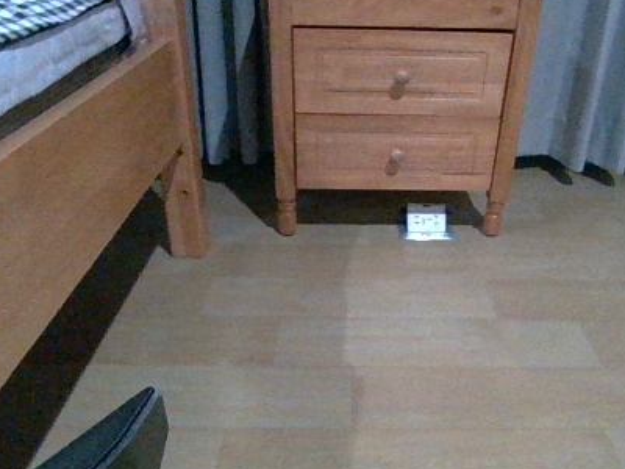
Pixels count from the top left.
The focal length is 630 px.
Give me the depth of the spot at pixel [492, 157]. Answer in m. Just the number.
Answer:
1.18
Please tell me the depth of the spot at pixel [435, 57] as seen from the camera. Answer in m. Just the number.
Answer:
1.11
What's the camera's distance to the spot at pixel [252, 233], in m? Just the number.
Answer:
1.31
